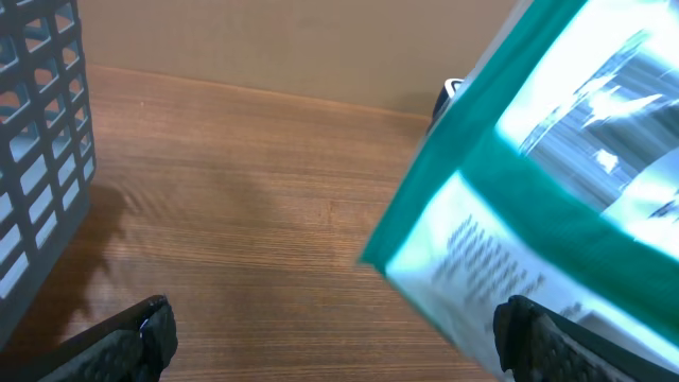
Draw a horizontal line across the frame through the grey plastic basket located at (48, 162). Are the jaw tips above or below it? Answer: In the frame, the jaw tips are below the grey plastic basket located at (48, 162).
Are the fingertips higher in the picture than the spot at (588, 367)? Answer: Yes.
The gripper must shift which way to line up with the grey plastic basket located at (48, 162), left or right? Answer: From what I can see, left.
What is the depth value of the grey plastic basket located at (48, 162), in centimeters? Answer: About 22.9 centimetres from the camera.
